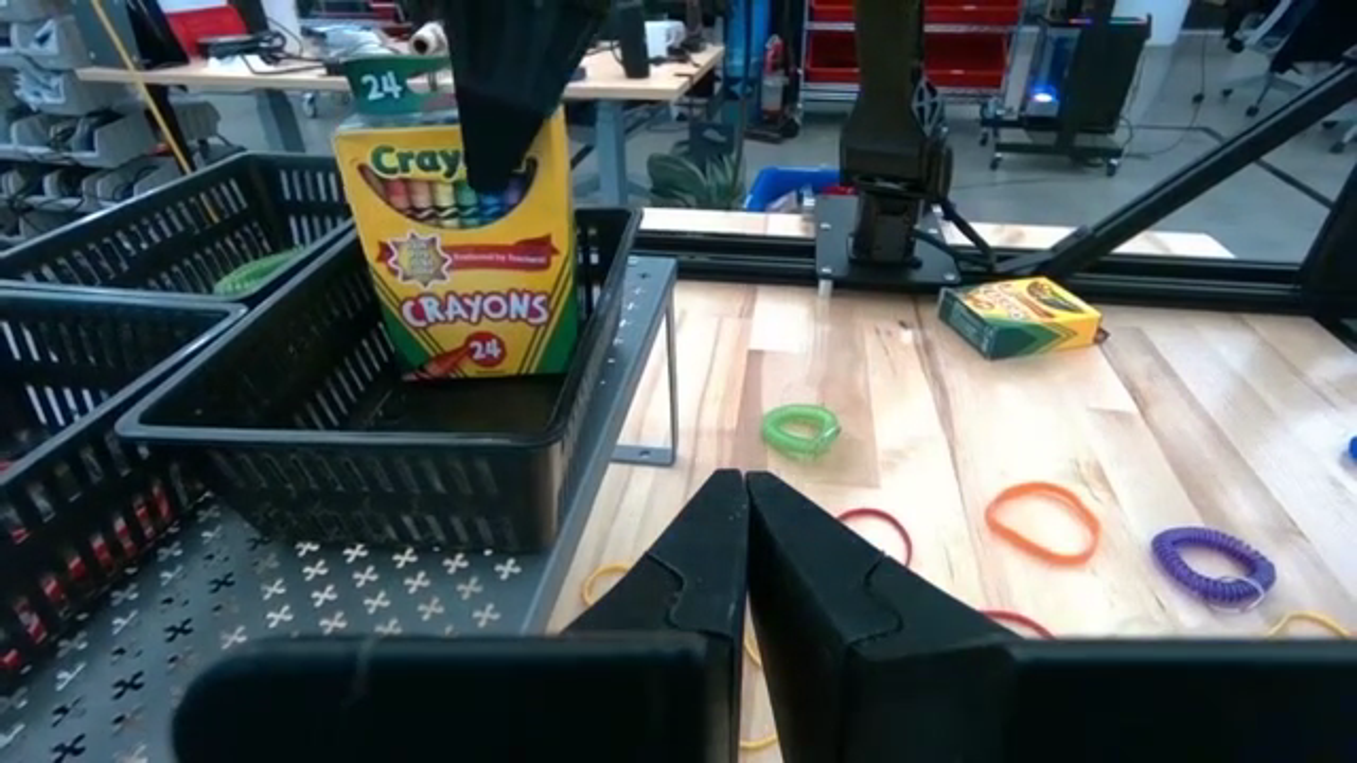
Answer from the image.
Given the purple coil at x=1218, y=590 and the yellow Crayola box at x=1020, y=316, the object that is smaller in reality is the purple coil.
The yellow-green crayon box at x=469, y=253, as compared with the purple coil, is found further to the left in the image.
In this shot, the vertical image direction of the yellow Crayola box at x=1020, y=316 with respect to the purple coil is up.
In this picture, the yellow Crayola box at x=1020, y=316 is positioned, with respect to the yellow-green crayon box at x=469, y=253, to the right.
